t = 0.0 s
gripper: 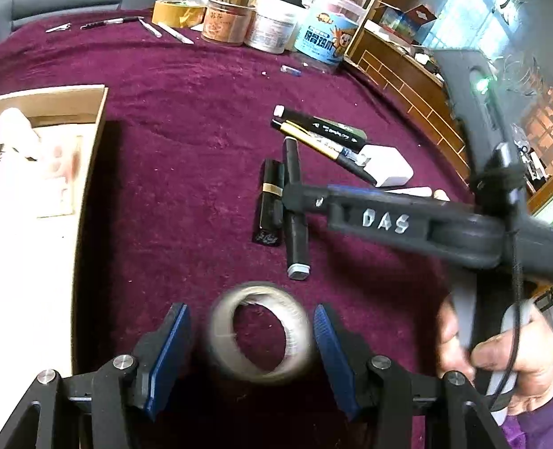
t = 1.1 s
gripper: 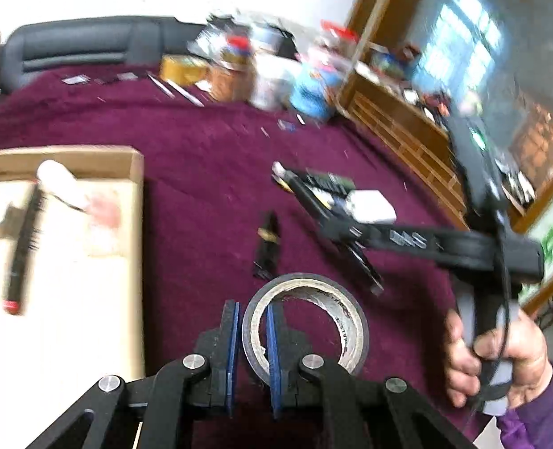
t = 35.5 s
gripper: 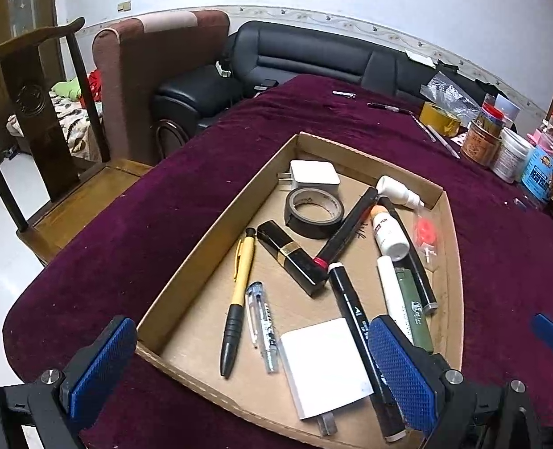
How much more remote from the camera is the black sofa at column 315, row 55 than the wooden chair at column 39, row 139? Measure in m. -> 0.799 m.
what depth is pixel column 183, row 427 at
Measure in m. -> 0.122 m.
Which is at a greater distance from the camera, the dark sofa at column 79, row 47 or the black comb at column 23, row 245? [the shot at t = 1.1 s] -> The dark sofa.
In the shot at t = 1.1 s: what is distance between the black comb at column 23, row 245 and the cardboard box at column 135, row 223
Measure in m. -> 0.102 m.
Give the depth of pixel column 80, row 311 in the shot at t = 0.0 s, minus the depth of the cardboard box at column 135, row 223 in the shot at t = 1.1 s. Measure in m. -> -0.074 m.
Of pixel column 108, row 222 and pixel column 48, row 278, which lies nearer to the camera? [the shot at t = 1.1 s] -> Pixel column 48, row 278.
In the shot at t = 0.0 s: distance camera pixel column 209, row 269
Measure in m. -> 0.158 m.
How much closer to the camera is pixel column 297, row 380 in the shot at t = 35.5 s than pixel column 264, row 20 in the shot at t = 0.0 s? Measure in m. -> 0.248 m.
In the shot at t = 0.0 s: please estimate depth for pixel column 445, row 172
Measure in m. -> 0.398 m.
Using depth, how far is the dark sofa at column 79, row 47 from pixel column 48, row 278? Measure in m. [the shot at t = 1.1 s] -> 1.430 m.
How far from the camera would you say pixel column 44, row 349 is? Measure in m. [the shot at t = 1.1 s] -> 0.117 m.
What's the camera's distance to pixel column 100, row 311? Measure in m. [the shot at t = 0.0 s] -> 0.117 m.
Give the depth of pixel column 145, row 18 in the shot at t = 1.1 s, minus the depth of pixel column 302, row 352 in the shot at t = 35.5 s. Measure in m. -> 0.863 m.
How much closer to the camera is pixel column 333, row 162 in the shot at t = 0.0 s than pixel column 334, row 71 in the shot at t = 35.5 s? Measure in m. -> 1.034 m.
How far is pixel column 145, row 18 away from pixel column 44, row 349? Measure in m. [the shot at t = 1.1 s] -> 1.570 m.
